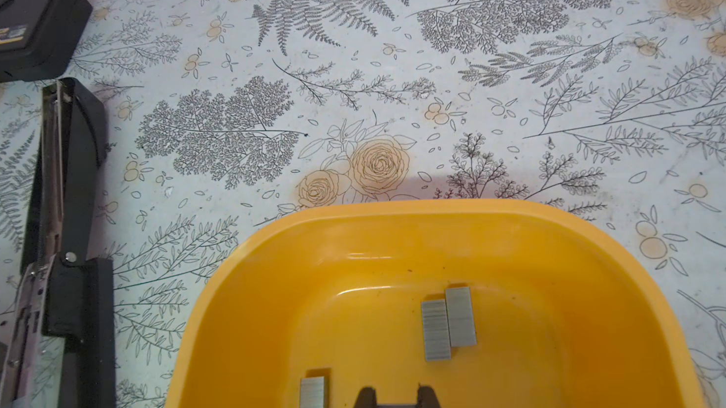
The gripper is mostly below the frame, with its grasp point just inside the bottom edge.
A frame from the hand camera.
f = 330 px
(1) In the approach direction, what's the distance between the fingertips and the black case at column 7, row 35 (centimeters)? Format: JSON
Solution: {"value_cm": 25.1}
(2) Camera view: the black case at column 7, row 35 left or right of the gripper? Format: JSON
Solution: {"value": "left"}
